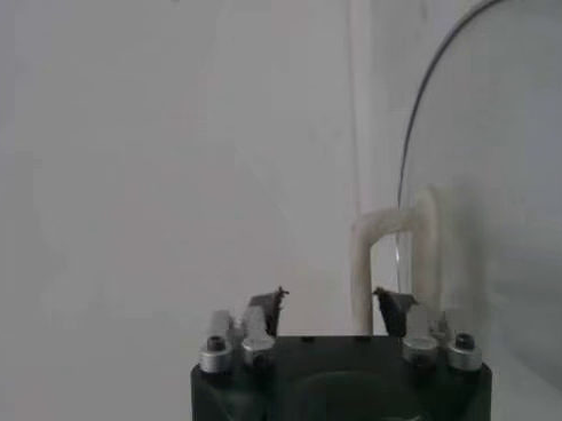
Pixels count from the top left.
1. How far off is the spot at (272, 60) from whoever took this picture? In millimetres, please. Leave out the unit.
557
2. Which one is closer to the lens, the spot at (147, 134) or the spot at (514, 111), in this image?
spot at (514, 111)
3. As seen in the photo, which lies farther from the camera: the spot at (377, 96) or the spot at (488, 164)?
spot at (377, 96)
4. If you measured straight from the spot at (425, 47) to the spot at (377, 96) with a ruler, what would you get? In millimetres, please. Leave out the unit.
153
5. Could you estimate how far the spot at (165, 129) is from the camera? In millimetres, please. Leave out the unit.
550
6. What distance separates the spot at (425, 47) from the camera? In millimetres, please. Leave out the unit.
273
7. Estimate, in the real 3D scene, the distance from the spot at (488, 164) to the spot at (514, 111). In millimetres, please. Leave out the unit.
34
